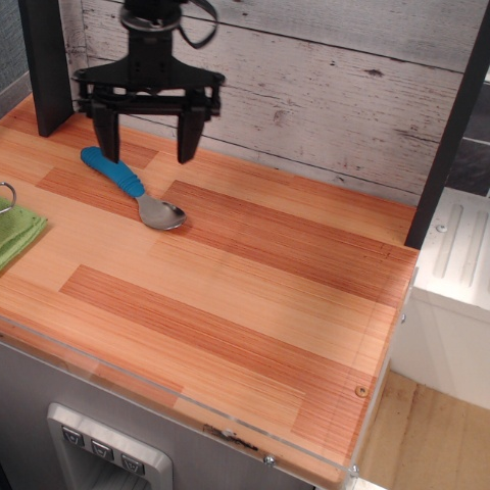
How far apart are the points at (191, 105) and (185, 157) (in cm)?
4.5
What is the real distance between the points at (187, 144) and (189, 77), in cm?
4.9
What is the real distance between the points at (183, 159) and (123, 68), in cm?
7.9
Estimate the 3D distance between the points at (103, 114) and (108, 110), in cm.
0.5
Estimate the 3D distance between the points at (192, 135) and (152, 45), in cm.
7.4
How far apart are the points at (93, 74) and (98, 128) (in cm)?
3.7
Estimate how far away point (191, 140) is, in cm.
44.5
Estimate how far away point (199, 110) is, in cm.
42.6
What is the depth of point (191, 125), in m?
0.435
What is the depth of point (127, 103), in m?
0.433
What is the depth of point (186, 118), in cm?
43.1
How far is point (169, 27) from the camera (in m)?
0.379
